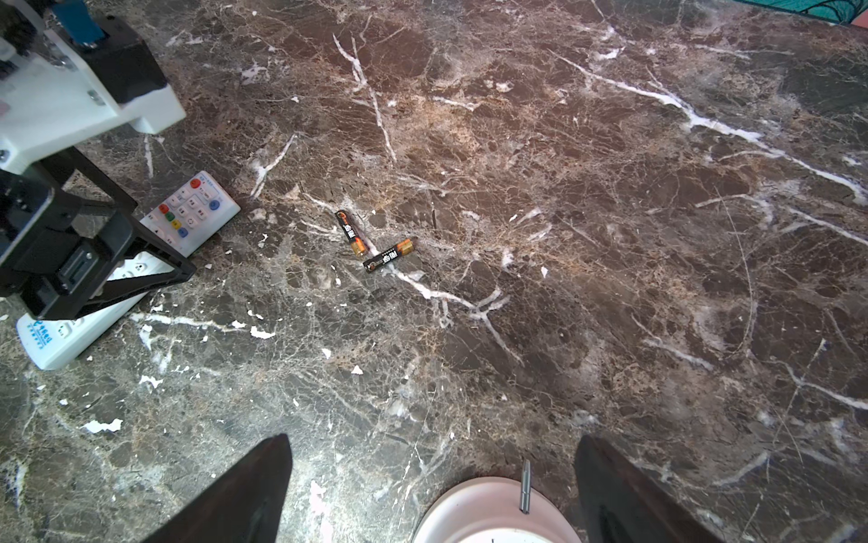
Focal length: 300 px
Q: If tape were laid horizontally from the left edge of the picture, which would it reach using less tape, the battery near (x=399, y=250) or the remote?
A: the remote
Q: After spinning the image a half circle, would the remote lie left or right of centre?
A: right
